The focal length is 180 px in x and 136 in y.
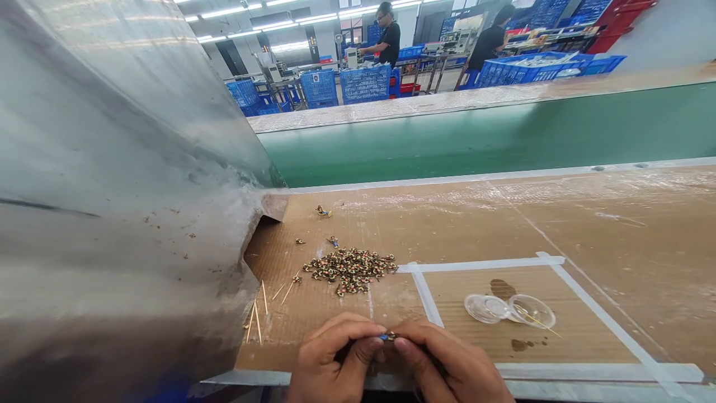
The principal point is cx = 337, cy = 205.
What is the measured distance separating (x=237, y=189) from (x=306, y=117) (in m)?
0.980

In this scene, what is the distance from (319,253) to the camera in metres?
0.321

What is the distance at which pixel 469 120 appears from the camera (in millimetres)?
686

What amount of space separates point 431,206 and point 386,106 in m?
0.951

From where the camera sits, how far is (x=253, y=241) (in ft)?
1.206

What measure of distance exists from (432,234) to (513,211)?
0.579 ft

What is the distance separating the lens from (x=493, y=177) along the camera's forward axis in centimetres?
42.6

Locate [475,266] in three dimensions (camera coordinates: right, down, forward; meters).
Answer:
(0.210, 0.124, 0.272)

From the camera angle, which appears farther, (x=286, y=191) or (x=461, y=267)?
(x=286, y=191)

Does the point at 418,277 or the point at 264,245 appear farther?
the point at 264,245

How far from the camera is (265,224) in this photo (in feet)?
1.306

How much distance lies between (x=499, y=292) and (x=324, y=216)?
313mm

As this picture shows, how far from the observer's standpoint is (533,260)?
0.889 feet

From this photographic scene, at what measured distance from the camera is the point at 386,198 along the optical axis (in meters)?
0.408

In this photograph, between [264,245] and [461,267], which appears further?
[264,245]

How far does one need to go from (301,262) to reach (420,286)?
19.3 cm

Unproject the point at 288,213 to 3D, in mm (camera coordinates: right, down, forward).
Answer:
(-116, 25, 417)

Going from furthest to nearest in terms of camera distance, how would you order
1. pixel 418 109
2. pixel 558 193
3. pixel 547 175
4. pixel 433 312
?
1. pixel 418 109
2. pixel 547 175
3. pixel 558 193
4. pixel 433 312

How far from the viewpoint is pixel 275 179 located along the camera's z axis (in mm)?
377

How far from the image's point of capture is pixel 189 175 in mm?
189

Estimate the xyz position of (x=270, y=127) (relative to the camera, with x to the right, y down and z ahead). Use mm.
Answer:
(-361, -545, 953)

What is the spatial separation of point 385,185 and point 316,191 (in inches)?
6.88

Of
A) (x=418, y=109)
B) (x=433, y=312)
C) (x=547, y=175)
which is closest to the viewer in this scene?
(x=433, y=312)
